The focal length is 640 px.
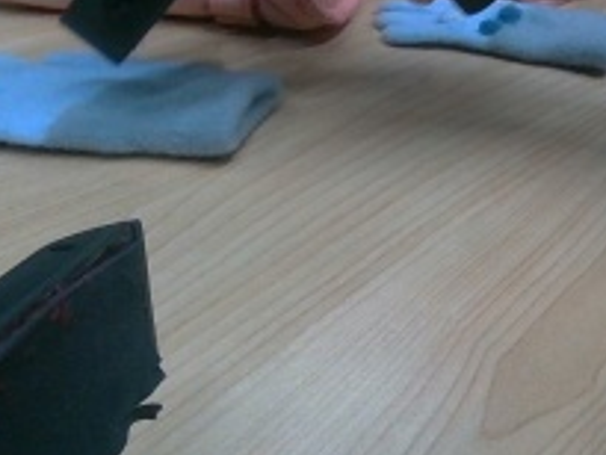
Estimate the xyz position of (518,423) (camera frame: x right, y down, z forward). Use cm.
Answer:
(5.2, 4.7, 14.7)

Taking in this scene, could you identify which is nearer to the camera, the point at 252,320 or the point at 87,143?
the point at 252,320

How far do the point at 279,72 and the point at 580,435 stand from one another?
21.4cm

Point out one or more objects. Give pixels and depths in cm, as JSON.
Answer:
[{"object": "blue glove", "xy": [72, 107], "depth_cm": 25.0}]

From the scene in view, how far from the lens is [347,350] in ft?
0.551

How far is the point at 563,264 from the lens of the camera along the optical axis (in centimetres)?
19.3

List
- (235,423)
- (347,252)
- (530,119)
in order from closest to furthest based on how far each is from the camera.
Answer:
(235,423), (347,252), (530,119)

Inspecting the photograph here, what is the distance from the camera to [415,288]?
18.6 cm

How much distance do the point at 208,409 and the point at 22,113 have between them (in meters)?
0.149

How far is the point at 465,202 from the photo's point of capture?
22.0cm

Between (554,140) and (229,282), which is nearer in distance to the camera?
(229,282)

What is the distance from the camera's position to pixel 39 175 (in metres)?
0.235

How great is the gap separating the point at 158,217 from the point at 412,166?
0.092m

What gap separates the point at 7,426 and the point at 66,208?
0.159 m

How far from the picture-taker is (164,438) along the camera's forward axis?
0.491ft

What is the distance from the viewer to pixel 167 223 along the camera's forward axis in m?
0.213

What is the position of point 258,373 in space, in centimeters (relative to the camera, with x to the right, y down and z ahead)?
(-1.0, 3.6, 16.3)

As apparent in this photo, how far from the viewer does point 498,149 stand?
0.249m
